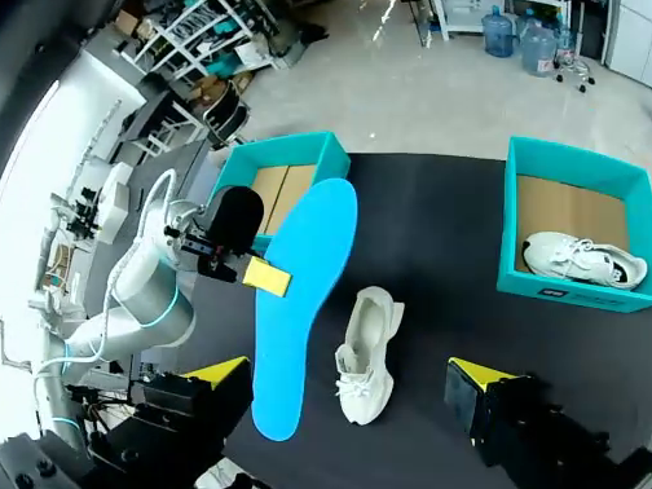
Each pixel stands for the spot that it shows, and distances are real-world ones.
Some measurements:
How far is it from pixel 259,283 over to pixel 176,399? About 17.7 centimeters
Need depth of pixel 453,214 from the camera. About 57.3 centimeters
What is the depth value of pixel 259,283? About 23.9 centimeters
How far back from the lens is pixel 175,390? About 6.5 centimeters
